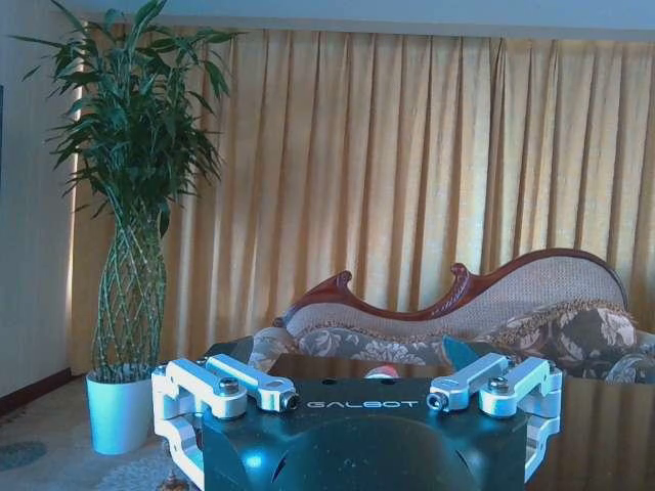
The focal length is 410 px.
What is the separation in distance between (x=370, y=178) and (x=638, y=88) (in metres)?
1.73

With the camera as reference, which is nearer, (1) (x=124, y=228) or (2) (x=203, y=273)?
(1) (x=124, y=228)

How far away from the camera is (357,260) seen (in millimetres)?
2572

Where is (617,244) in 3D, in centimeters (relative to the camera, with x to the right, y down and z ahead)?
(179.1, -3.6, 249.0)

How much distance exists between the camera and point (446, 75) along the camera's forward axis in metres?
2.50

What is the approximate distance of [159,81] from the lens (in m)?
2.05

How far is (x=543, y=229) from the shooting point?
8.274 feet

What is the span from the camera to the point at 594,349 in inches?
65.05

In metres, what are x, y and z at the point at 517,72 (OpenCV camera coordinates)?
(1.172, -1.115, 2.501)

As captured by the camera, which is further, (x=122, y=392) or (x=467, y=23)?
(x=467, y=23)

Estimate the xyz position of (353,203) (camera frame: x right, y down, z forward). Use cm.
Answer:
(15.3, -30.2, 256.1)

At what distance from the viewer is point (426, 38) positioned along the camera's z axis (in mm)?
2507

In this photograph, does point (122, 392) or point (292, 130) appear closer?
point (122, 392)

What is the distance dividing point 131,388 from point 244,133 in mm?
1616

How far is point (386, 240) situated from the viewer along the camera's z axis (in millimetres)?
2544

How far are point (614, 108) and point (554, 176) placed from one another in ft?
1.79

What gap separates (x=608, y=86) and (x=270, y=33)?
2132 mm

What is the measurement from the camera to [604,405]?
671 millimetres

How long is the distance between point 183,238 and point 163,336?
2.144 ft

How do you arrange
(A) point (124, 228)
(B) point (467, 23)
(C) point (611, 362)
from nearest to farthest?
(C) point (611, 362), (A) point (124, 228), (B) point (467, 23)

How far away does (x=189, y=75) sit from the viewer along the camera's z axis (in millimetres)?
2556

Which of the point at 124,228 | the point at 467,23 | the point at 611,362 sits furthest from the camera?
the point at 467,23

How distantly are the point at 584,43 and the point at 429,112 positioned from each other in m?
1.05
